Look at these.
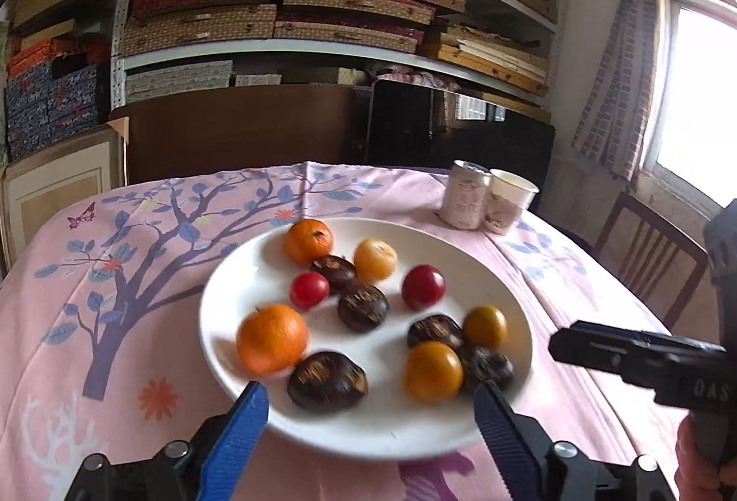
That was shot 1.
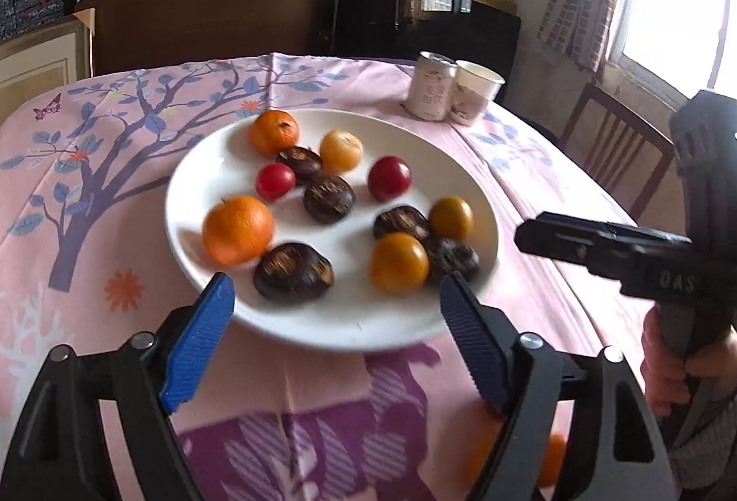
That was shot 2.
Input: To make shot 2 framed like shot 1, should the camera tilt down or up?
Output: Up
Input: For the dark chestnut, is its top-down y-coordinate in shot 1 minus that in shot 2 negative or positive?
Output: Positive
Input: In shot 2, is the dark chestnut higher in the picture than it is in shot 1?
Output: Yes
